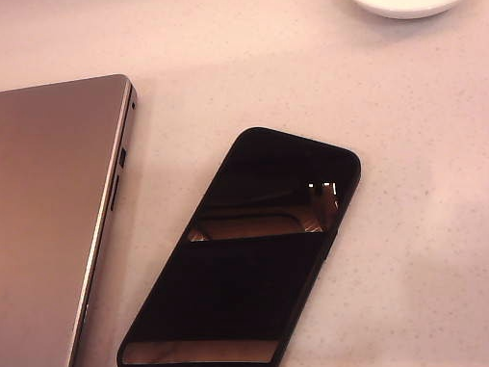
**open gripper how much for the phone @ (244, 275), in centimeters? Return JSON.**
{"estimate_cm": 8.0}

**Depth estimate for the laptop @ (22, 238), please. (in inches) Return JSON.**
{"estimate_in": 10.5}

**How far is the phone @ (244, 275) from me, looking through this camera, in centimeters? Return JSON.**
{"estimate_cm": 23.5}

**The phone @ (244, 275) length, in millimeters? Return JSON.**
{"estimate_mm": 144}

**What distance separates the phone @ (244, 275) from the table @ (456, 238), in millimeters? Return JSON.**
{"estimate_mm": 113}

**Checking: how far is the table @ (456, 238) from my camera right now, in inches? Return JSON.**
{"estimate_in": 9.0}

